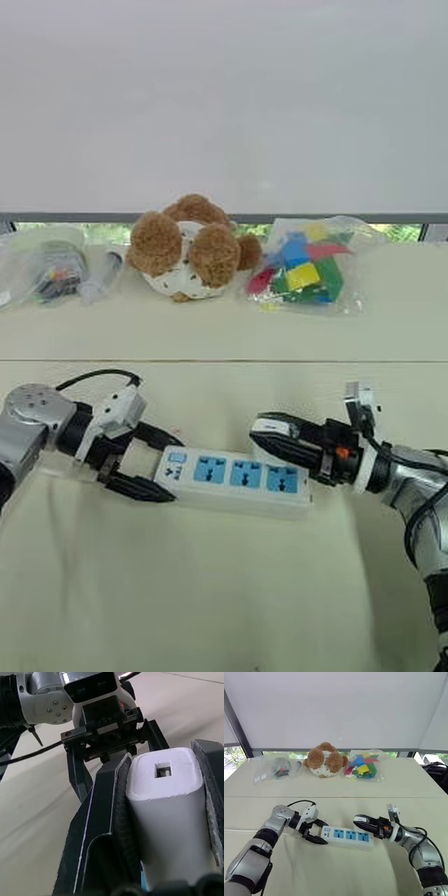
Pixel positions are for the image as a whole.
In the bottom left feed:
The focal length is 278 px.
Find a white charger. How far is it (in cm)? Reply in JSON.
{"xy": [167, 816], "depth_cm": 7.2}
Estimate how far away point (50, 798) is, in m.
0.333
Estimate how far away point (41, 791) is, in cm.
35.8
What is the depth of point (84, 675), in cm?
19.8
